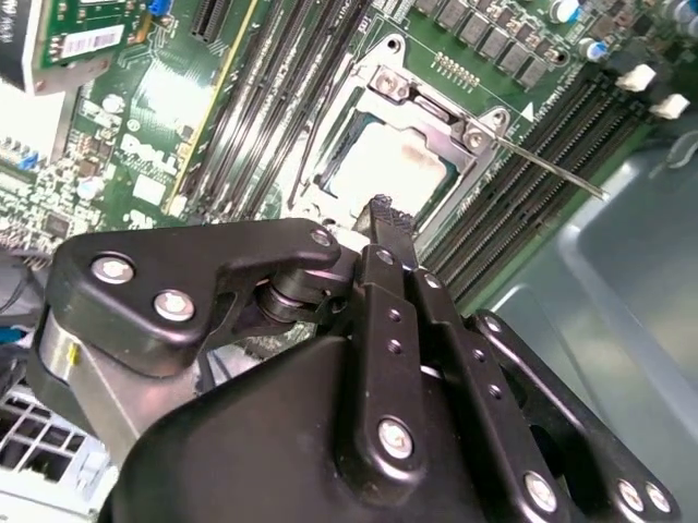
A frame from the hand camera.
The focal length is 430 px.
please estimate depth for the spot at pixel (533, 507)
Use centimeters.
6.1
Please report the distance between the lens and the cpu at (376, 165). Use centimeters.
19.4
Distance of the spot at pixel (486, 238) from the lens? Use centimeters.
22.0
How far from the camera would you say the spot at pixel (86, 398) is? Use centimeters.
6.9
